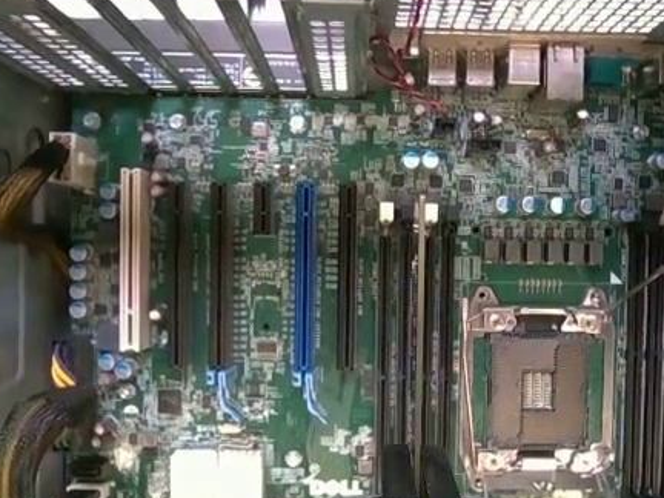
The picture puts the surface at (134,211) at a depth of 28.9 cm.
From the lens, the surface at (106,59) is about 25.3 cm away.
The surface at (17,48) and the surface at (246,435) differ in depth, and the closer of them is the surface at (17,48).
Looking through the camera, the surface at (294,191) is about 30.2 cm away.
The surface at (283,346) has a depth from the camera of 30.0 cm.
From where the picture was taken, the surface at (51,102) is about 29.6 cm away.
